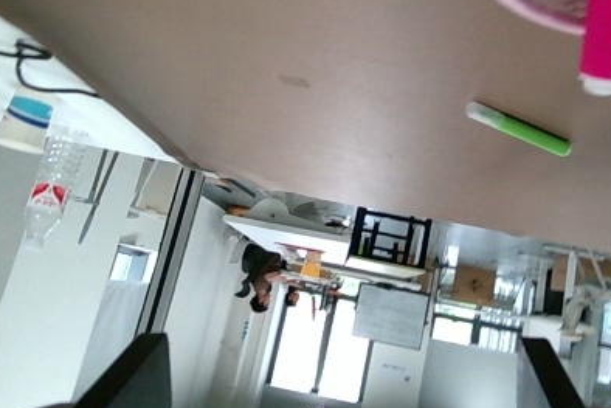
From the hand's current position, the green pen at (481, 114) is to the right.
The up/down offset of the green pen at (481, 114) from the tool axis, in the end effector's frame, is 0.031 metres up.
